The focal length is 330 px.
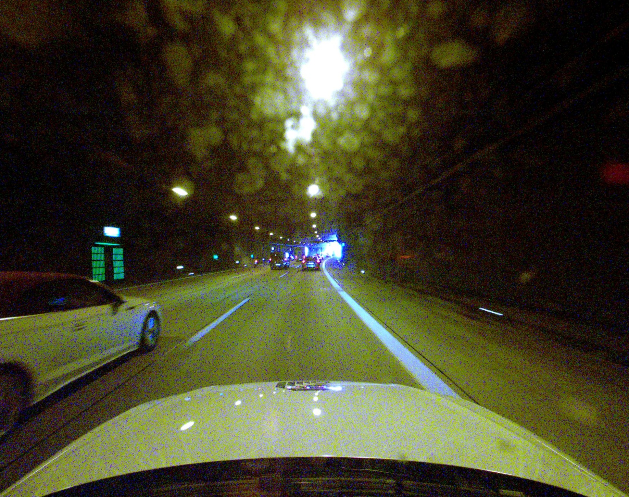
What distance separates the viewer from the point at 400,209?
1820cm

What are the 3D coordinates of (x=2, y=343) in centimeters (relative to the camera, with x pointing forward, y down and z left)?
(265, 79, 262)

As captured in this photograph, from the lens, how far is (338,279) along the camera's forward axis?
20.7 metres

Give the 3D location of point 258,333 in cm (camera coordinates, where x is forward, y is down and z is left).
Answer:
(645, 165, 113)

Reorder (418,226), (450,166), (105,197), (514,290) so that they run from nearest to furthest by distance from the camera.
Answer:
(514,290)
(450,166)
(418,226)
(105,197)

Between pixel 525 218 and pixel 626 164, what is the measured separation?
8.28 ft

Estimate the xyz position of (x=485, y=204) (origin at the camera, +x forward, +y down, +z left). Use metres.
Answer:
(9.71, -1.21, -4.83)

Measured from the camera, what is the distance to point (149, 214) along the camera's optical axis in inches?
863

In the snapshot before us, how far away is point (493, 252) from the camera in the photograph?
9.42 meters

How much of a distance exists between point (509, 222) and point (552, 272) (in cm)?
178

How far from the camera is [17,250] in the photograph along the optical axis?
39.4 ft

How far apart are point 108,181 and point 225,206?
29.2 ft

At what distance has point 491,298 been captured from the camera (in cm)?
965

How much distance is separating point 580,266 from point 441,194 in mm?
5334

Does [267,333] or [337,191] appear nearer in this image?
[267,333]

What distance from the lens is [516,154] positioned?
8277 millimetres

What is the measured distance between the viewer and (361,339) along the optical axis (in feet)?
19.8

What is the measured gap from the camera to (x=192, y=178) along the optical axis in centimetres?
1443

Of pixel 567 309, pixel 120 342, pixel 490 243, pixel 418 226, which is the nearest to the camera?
pixel 120 342

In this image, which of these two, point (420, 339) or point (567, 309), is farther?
point (567, 309)

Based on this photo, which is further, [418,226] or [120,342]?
[418,226]

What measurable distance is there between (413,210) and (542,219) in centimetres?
879

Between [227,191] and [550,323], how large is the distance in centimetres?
1504
